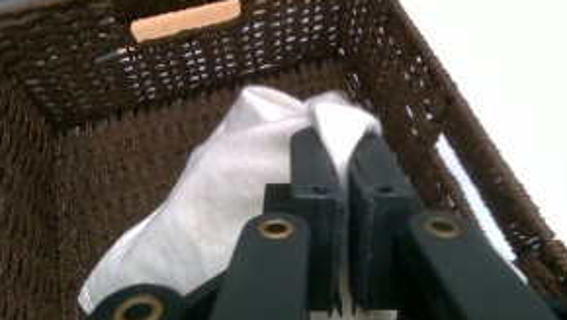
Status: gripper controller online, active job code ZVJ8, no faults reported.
How far into the scene is the surface at (534,123), counting from the camera? In millimetres, please.
=> Maybe 349mm.
camera to the surface at (343,149) distance pls
In millimetres, please.
=> Roughly 95mm from the viewpoint.
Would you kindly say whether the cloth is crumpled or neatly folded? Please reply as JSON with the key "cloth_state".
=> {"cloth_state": "crumpled"}
camera to the surface at (401,184) distance pls
In millimetres, please.
=> Maybe 81mm.
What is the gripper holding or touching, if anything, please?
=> A white cloth.
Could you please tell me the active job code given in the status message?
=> The job code is ZVJ8.
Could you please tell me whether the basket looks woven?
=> Yes, it looks woven.
Depth comparison between the basket at (10,125) and the surface at (536,270): which is farther?
=> It would be the basket at (10,125).
